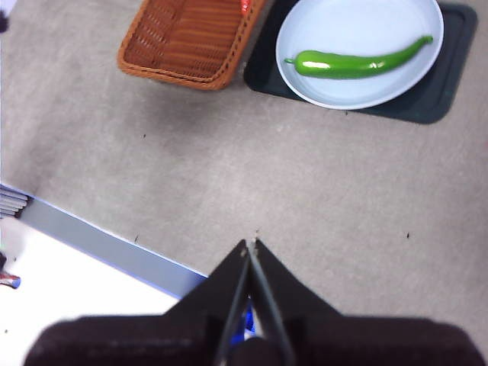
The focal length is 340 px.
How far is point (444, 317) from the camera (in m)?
0.342
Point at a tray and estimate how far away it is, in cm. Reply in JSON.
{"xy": [425, 103], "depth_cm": 40.4}
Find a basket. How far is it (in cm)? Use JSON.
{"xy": [184, 42], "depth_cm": 54.4}
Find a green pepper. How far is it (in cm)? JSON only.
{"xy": [316, 64], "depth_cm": 42.8}
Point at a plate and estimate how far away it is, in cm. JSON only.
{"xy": [345, 27], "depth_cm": 46.0}
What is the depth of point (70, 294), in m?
0.490
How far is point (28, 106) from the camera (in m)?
0.640
